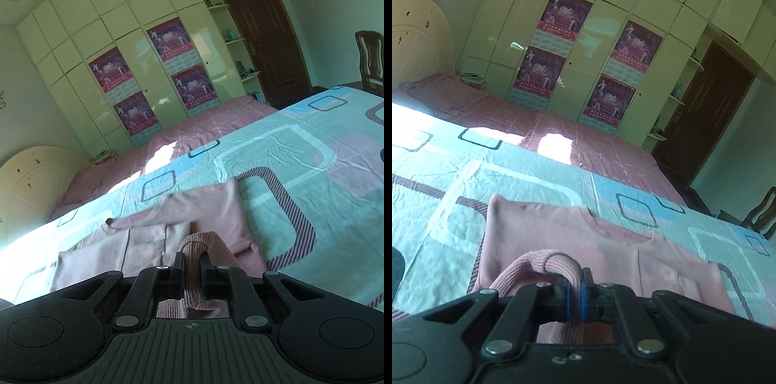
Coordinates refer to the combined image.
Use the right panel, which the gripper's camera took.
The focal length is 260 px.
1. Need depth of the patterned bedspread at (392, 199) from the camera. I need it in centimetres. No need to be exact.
Its depth is about 31 cm.
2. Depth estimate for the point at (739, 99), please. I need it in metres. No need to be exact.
2.94 m or so.
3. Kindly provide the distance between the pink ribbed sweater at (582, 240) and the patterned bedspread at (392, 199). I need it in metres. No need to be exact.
Best guess: 0.32 m.
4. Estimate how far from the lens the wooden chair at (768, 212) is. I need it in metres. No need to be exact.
Approximately 2.15 m.
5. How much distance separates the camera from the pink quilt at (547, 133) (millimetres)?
The camera is 1486 mm from the pink quilt at (547, 133).
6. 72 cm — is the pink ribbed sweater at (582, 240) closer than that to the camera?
Yes.
